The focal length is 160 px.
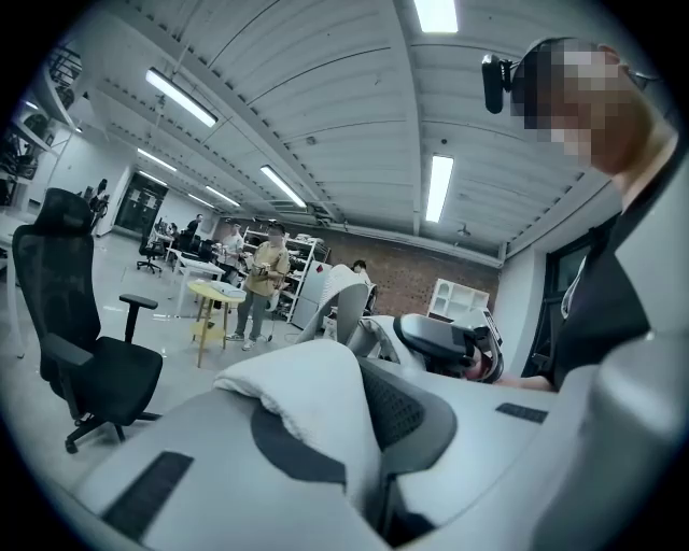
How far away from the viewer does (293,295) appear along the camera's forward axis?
3.602m

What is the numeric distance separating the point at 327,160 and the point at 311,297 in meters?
2.660

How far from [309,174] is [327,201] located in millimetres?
722

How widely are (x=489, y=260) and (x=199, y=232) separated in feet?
28.124

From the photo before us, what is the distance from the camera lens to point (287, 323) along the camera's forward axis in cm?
351.1

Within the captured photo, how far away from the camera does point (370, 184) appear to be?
2545mm

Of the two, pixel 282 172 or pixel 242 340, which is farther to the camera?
pixel 282 172

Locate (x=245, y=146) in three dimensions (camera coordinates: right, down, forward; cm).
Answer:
(-186.9, -239.7, 223.7)

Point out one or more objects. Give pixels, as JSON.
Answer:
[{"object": "chair", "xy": [92, 361]}]

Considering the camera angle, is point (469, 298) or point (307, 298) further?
point (307, 298)

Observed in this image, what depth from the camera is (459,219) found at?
2.452m

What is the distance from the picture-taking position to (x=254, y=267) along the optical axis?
1828 millimetres

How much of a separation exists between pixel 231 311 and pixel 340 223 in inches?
128.97

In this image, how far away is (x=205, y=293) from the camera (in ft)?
3.850

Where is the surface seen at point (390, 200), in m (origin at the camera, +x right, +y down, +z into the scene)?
(0.789, -1.413, 2.809)

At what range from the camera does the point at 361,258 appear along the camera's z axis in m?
3.927

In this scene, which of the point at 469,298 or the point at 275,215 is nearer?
the point at 469,298

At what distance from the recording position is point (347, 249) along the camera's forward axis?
161.92 inches
